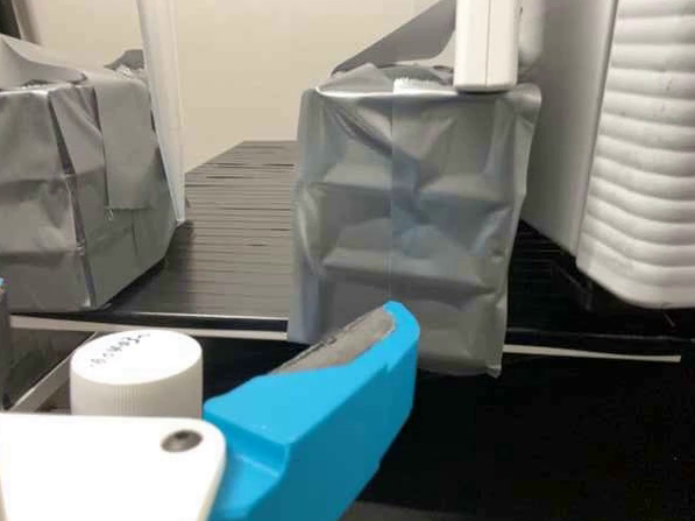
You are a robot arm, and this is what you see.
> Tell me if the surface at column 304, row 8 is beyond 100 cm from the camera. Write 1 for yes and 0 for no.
0
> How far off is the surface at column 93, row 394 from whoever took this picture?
14.9 cm
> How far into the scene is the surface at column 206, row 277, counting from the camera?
30.9 cm
